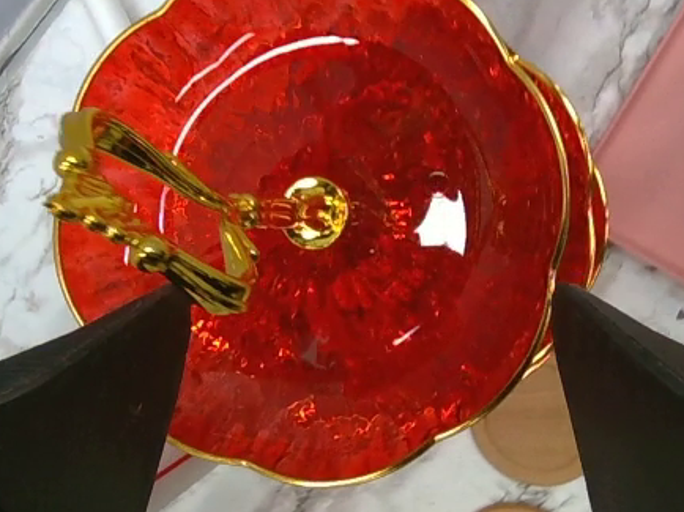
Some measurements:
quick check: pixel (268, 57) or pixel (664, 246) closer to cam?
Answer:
Pixel (268, 57).
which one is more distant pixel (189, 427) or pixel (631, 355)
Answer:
Pixel (189, 427).
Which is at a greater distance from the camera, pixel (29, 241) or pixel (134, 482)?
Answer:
Pixel (29, 241).
